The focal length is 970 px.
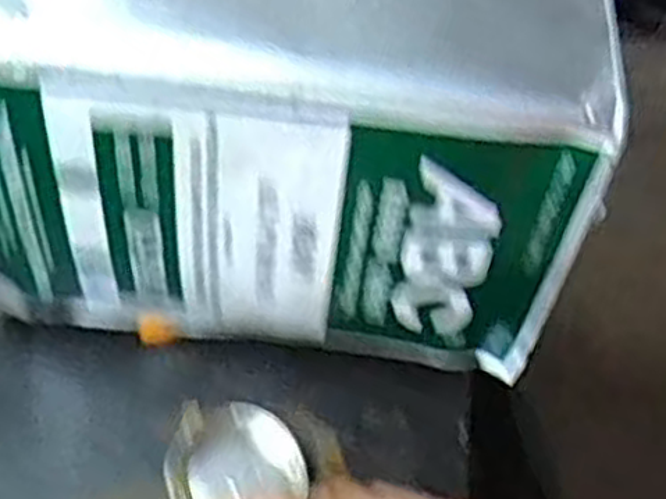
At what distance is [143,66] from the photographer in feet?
0.957

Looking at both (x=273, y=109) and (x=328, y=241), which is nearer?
(x=273, y=109)

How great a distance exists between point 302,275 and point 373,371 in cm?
7.1

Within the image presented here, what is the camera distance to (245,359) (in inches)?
16.01

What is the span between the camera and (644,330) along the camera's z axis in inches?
52.98

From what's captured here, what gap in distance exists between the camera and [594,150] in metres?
0.292

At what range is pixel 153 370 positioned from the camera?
16.00 inches

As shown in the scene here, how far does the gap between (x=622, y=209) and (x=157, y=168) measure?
41.55 inches

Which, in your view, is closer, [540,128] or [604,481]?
[540,128]

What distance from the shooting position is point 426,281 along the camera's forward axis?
1.149 feet

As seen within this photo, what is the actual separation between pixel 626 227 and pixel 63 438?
1.030m

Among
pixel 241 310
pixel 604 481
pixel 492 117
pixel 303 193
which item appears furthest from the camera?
pixel 604 481

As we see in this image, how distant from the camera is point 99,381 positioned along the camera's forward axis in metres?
0.405

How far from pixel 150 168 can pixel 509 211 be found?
0.119 m

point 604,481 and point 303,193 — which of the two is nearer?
point 303,193

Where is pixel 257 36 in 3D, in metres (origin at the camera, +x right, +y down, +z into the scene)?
(-0.023, -0.066, 0.298)

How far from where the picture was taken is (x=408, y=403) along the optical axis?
1.323 feet

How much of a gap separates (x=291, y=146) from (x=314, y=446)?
14.1cm

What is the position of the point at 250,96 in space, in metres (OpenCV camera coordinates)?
(-0.025, -0.046, 0.292)

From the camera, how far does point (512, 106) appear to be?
0.291m

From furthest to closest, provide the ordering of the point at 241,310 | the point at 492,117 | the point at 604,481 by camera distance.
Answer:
1. the point at 604,481
2. the point at 241,310
3. the point at 492,117

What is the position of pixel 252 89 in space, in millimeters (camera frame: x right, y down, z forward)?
(-24, -49, 292)

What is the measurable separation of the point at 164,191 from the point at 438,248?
95 millimetres
